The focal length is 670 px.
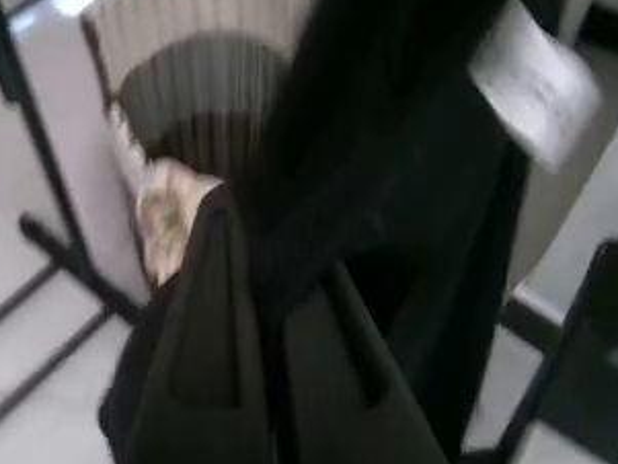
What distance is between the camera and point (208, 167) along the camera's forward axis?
4.111 ft

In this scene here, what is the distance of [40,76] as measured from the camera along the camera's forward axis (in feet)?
4.750

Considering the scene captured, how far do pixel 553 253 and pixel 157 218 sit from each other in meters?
0.610

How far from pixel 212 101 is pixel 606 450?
85.1 cm

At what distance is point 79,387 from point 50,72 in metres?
0.795

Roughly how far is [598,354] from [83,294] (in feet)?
2.696

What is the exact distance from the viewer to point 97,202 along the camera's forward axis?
124.4cm

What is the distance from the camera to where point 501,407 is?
3.479ft

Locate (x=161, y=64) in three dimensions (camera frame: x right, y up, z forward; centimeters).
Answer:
(-23.8, 27.0, 104.3)

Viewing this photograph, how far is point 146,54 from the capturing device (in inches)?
39.63

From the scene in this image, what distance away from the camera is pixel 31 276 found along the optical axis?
1.127m

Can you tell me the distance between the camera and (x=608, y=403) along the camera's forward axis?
1.756ft

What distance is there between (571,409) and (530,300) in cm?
55.4

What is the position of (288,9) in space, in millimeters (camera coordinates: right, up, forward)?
(-32, 324, 967)

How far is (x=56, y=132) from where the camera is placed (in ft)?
4.418

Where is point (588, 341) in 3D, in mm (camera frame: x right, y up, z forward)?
(213, -85, 563)

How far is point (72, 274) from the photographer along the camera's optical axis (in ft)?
3.648
